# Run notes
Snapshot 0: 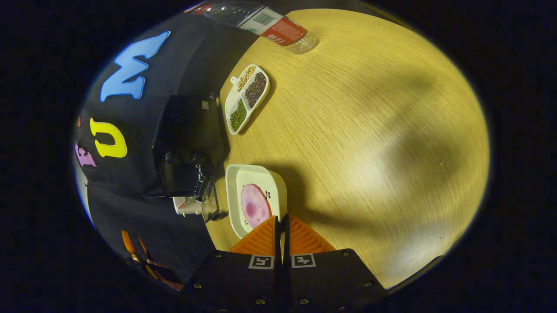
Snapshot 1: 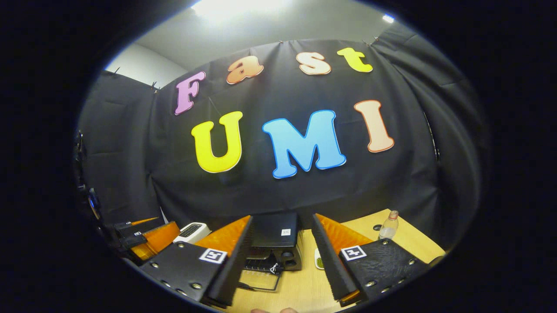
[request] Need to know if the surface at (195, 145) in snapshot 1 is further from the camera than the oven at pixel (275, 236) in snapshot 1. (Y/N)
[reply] Y
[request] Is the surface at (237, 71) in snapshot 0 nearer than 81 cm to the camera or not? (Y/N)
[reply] Y
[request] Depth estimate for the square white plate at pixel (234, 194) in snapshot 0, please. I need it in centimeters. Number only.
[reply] 24.7
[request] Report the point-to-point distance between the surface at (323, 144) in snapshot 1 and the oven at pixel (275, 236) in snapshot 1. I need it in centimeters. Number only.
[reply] 45.3
